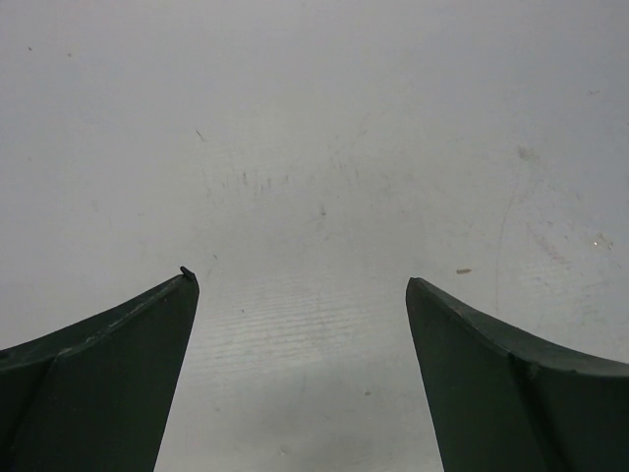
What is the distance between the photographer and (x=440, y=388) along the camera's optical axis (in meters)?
0.11

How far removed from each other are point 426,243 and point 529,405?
0.26m

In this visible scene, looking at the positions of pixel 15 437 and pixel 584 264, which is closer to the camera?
pixel 15 437

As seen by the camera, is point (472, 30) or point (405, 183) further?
point (472, 30)

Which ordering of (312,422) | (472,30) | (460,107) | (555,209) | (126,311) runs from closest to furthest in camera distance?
(126,311), (312,422), (555,209), (460,107), (472,30)

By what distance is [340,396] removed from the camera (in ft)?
0.93

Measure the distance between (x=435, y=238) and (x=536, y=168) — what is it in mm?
117

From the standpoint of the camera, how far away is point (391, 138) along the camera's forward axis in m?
0.35

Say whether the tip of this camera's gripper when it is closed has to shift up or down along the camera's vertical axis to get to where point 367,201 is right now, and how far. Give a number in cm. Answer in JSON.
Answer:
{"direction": "up", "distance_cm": 5.0}

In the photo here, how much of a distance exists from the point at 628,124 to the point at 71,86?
0.52m

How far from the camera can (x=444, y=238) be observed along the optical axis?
32.0 cm

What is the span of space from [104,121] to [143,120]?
0.116 ft

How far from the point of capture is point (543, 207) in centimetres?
33.0

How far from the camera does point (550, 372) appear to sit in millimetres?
61

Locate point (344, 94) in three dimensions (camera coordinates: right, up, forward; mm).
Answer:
(30, 136, 360)

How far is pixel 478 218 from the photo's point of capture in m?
0.33

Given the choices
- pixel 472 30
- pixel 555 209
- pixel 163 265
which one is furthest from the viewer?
pixel 472 30

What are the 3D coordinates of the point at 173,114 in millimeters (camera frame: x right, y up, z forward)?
(-126, 114, 349)

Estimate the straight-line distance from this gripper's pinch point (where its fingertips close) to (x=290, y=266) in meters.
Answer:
0.16

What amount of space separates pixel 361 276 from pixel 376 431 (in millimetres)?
113

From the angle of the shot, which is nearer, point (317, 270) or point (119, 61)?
point (317, 270)

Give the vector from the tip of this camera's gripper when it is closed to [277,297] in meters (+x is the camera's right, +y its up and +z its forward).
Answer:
(-0.022, -0.027, 0.154)

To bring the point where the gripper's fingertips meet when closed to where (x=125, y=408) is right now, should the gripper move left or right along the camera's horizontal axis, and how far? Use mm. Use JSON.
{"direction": "left", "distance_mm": 42}

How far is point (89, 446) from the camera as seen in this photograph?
0.08 m

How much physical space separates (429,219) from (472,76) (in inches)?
6.20

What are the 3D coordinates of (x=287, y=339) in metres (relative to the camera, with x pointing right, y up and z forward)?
(-0.019, -0.075, 0.294)

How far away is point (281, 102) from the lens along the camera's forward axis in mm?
355
